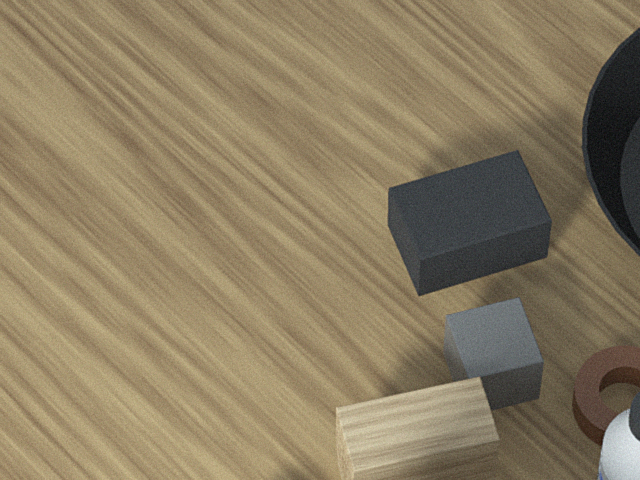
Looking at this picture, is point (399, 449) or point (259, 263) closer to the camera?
point (399, 449)

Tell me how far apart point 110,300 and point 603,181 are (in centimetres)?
30.5

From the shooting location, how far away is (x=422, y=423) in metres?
1.397

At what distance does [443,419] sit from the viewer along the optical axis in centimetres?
139.8

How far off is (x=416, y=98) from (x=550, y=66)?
0.089 metres

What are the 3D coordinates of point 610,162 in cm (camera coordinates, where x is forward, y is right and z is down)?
(154.7, 17.8, -4.7)

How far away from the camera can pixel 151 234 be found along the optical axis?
1541 millimetres

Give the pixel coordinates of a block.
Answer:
[495, 352]

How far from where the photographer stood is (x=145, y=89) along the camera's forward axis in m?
1.601

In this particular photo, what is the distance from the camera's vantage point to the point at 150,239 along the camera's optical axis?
1.539 meters

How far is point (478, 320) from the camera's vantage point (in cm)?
145.4

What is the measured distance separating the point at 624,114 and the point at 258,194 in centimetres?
23.3

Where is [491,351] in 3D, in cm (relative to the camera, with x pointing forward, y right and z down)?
(144.2, 9.8, 6.4)

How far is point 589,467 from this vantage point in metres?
1.452

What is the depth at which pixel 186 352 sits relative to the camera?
1.496 metres

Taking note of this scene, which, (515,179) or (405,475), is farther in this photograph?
(515,179)

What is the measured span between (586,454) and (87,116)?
0.385 meters
